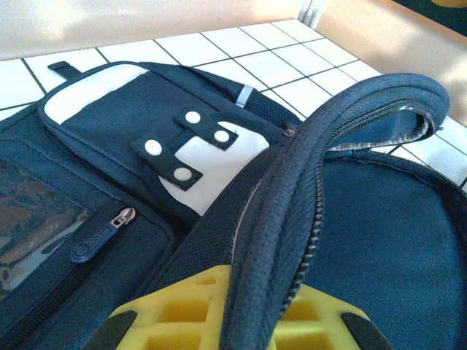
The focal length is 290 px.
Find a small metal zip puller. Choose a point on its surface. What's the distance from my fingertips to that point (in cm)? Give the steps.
Where the fingertips would meet: pixel (236, 281), depth ≈ 9.4 cm
Small metal zip puller: pixel (86, 249), depth ≈ 18.0 cm
Forward = object depth - fingertip depth = 18.0 - 9.4 = 8.6 cm
Right of the fingertips ≈ -9.3 cm
Down from the fingertips ≈ 1.2 cm
Straight-line distance = sqrt(forward^2 + right^2 + down^2) = sqrt(8.6^2 + (-9.3)^2 + 1.2^2) = 12.7 cm
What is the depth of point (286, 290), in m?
0.063
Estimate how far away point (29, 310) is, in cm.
15.8
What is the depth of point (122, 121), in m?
0.252
